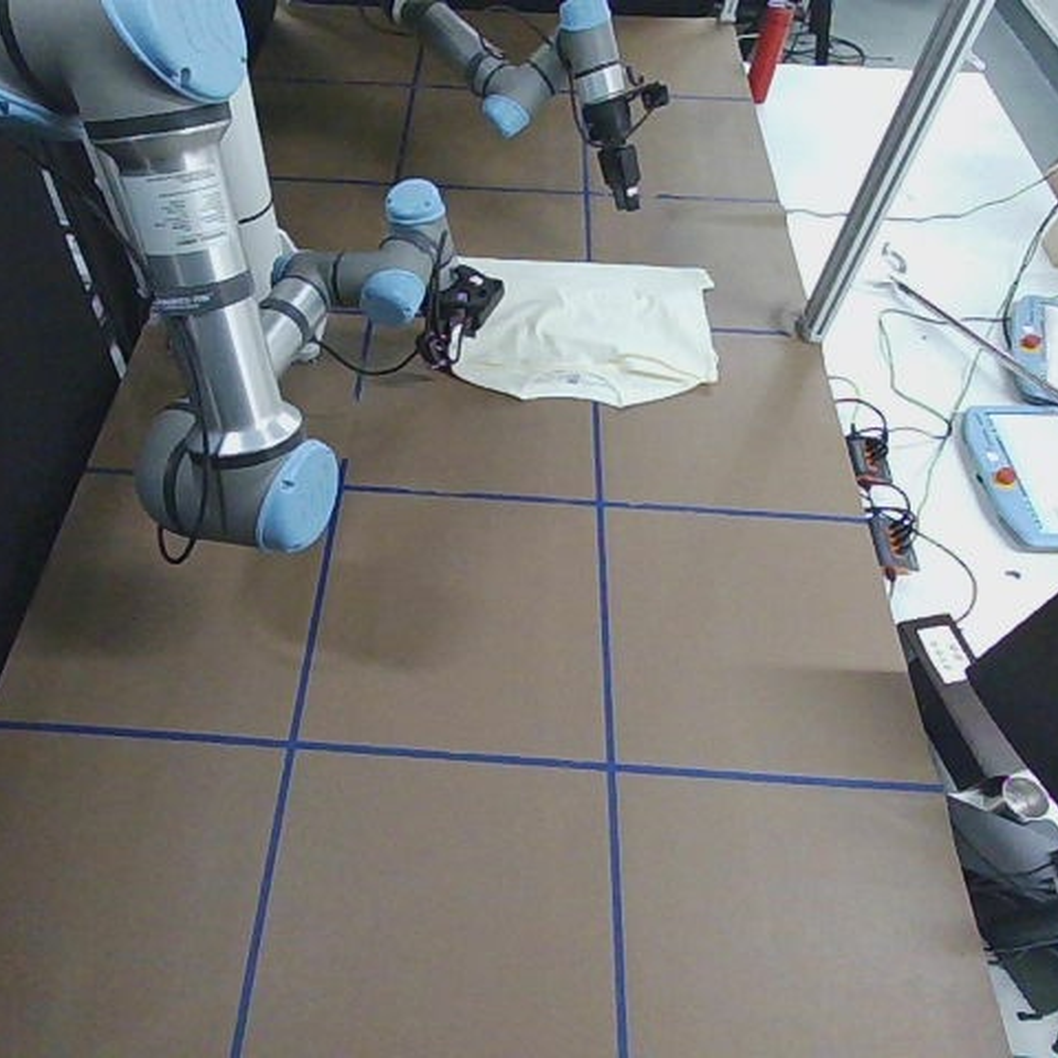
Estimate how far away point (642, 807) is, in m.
0.98
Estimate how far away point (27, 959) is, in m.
0.88
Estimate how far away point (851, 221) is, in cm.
125.6
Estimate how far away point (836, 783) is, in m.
0.99
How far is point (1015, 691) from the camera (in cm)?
95.2
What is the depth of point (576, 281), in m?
1.50
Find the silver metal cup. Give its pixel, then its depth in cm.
(1023, 796), 106.2 cm
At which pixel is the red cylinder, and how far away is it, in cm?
(774, 34), 195.8 cm
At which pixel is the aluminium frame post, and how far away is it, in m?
(926, 95), 1.073 m
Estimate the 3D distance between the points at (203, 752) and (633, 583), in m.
0.62
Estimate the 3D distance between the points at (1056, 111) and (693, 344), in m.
3.32
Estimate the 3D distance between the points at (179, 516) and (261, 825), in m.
0.39
